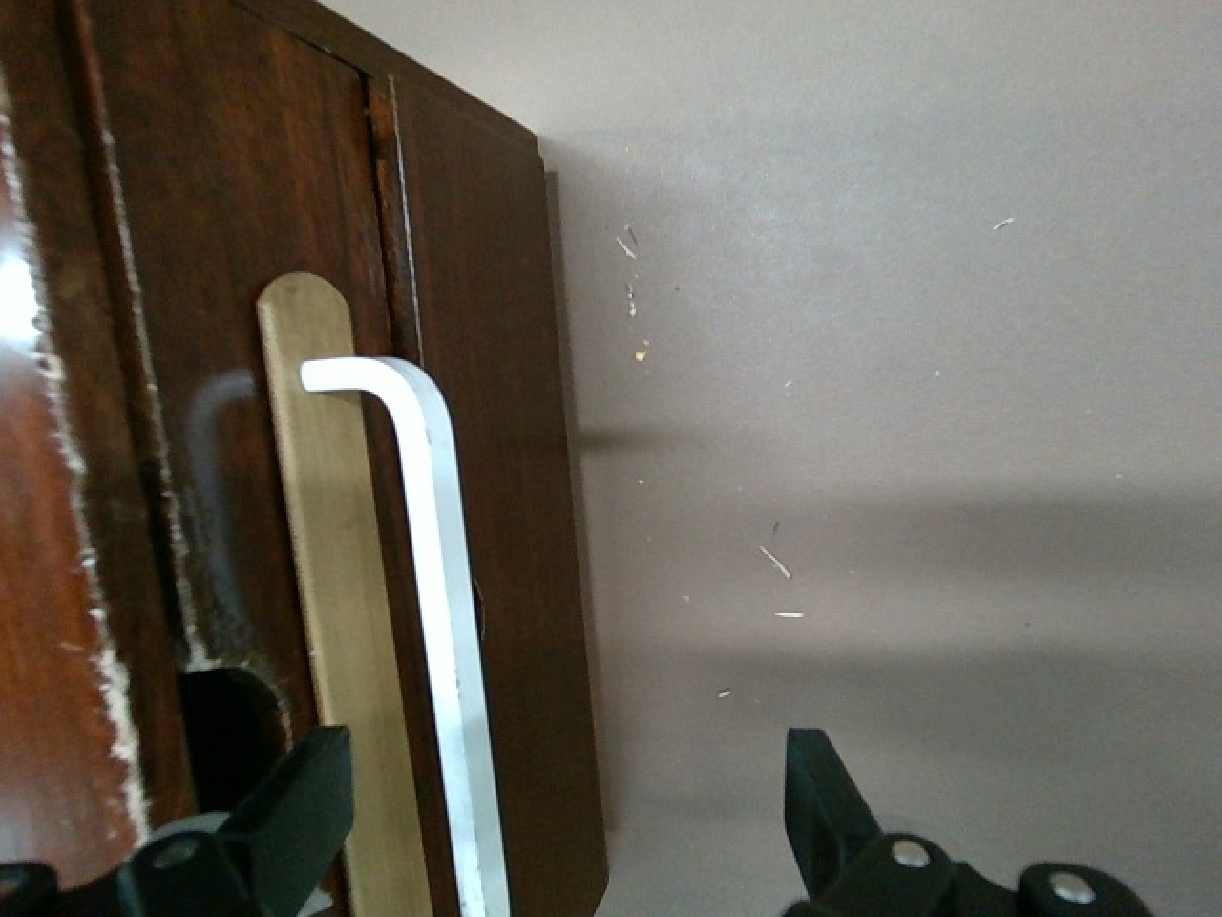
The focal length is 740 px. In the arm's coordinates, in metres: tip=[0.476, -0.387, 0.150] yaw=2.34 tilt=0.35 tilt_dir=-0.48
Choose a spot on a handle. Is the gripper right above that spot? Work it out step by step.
Handle: at (413, 400)
Going straight down, the gripper lands at: (715, 544)
Error right in the image ~ -0.037 m
Error up in the image ~ 0.076 m
Image right, in the arm's axes = (cos(yaw), sin(yaw)) = (cos(2.34), sin(2.34)) = (-0.696, 0.718)
Image up, in the arm's axes = (-sin(yaw), cos(yaw)) = (-0.718, -0.696)
Move = error right * image right + error up * image up = -0.037 * (-0.696, 0.718) + 0.076 * (-0.718, -0.696) = (-0.029, -0.079) m
New position = tip + move = (0.476, -0.387) + (-0.029, -0.079) = (0.447, -0.466) m
Distance to move = sqrt((-0.029)**2 + (-0.079)**2) = 0.084 m
Lined up (within 0.02 m)? 0.084 >= 0.02, so no
